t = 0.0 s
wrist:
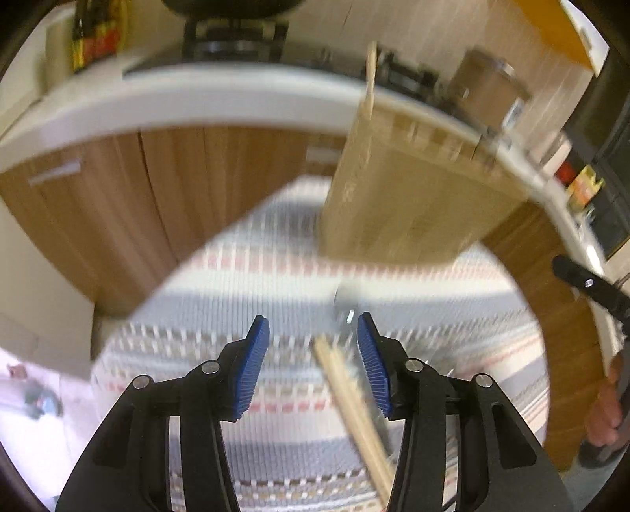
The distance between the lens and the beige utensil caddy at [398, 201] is 17.0 cm.
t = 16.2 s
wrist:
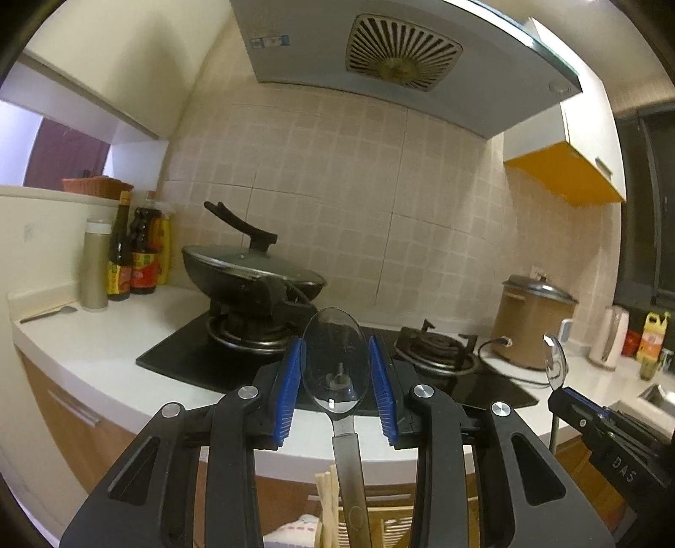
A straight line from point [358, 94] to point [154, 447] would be 97.9 cm long.
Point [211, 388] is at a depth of 30.3 cm.
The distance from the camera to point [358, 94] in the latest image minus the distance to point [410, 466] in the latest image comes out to 49.4 cm.
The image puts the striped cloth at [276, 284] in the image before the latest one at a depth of 21.6 cm.
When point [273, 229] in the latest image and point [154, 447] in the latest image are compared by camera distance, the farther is point [273, 229] in the latest image.
